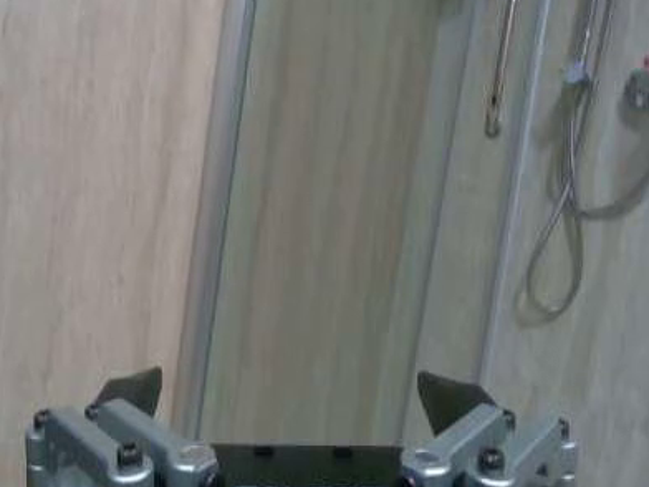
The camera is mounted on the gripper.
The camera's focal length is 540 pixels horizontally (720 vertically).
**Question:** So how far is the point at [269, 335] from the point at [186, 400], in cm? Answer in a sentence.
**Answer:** It comes to 16.8 cm.

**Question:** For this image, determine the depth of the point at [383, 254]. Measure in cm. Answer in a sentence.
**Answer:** I'd estimate 74.0 cm.

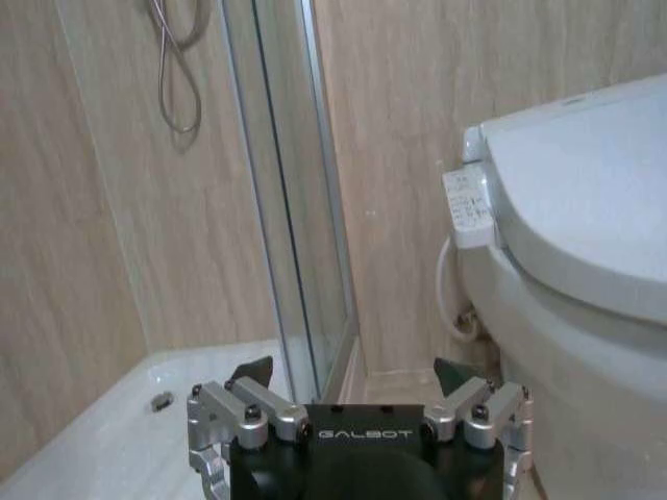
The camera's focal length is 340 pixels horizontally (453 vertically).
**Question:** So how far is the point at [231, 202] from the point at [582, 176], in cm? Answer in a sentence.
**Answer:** It comes to 89.9 cm.

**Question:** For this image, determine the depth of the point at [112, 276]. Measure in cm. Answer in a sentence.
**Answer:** I'd estimate 117.1 cm.

